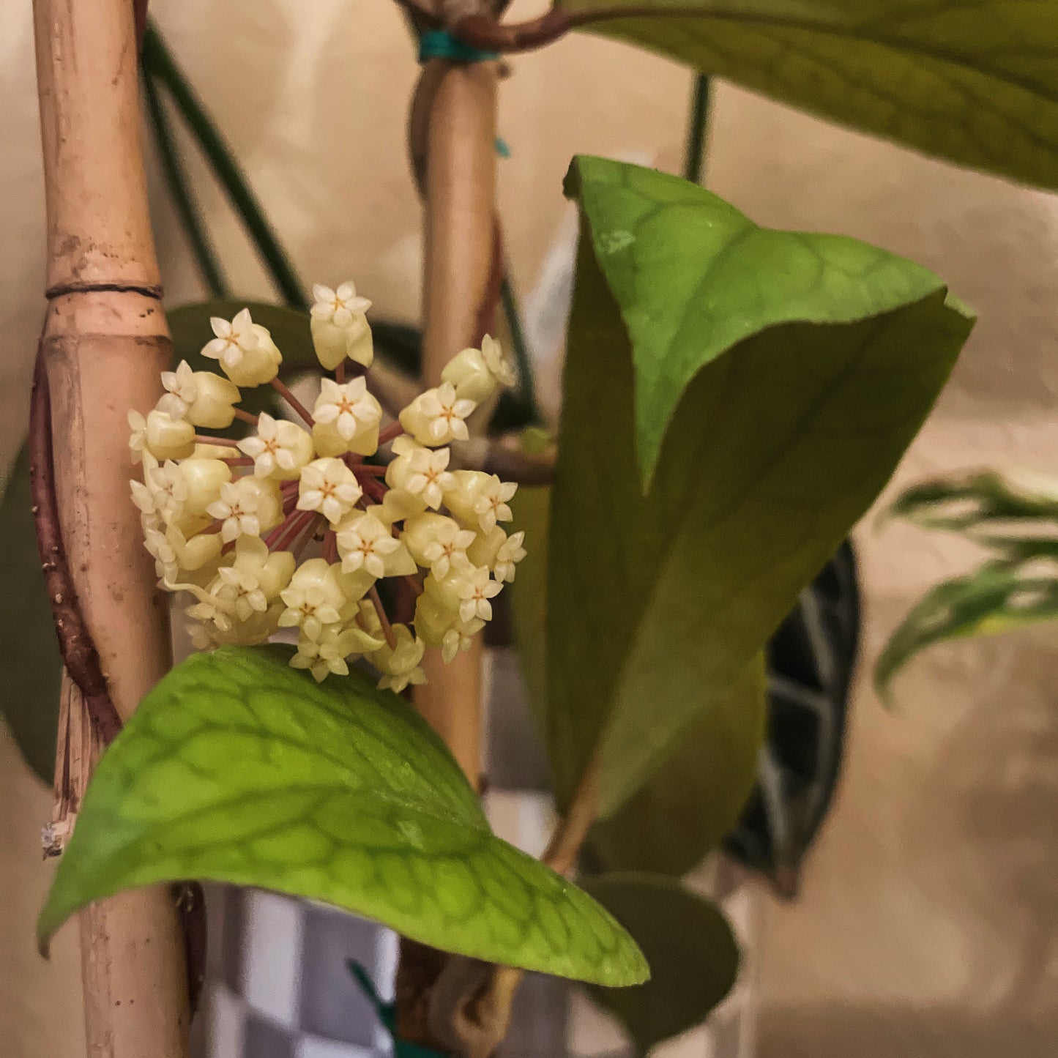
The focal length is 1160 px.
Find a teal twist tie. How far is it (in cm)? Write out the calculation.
Position in the image: (451, 49)
Opposite edges: (419, 42), (498, 57)
Span in the image = sqrt((498 - 419)^2 + (57 - 42)^2) = 80 px
Actual span ≈ 1.2 cm
Depth = focal length * actual span / span in the image = 1160 * 1.2 / 80 = 17.4 cm
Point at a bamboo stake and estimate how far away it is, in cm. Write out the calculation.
Position in the image: (440, 341)
Opposite edges: (433, 1044), (463, 66)
Span in the image = sqrt((463 - 433)^2 + (1044 - 66)^2) = 978 px
Actual span ≈ 14.8 cm
Depth = focal length * actual span / span in the image = 1160 * 14.8 / 978 = 17.6 cm
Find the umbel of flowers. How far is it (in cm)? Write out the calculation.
Position in the image: (326, 501)
Opposite edges: (132, 413), (497, 591)
Span in the image = sqrt((497 - 132)^2 + (591 - 413)^2) = 406 px
Actual span ≈ 5.0 cm
Depth = focal length * actual span / span in the image = 1160 * 5.0 / 406 = 14.3 cm
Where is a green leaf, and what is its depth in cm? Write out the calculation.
Position in the image: (711, 466)
Opposite edges: (563, 799), (806, 238)
Span in the image = sqrt((806 - 563)^2 + (799 - 238)^2) = 611 px
Actual span ≈ 9.3 cm
Depth = focal length * actual span / span in the image = 1160 * 9.3 / 611 = 17.7 cm
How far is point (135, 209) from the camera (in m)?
0.15
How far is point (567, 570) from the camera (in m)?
0.18
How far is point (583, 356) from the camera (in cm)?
17.7
